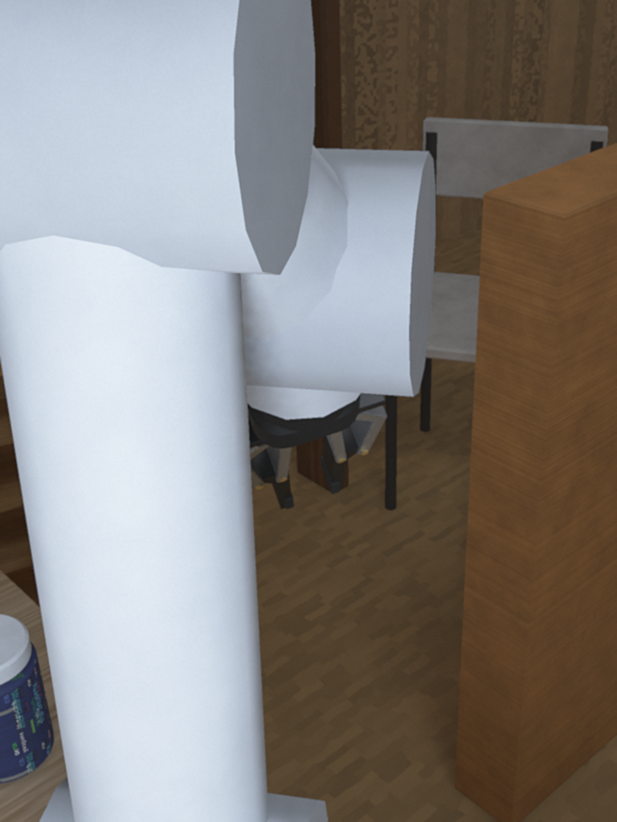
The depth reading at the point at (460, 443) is 2.90 m.
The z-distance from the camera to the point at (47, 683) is 0.83 m.
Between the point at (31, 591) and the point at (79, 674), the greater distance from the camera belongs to the point at (31, 591).
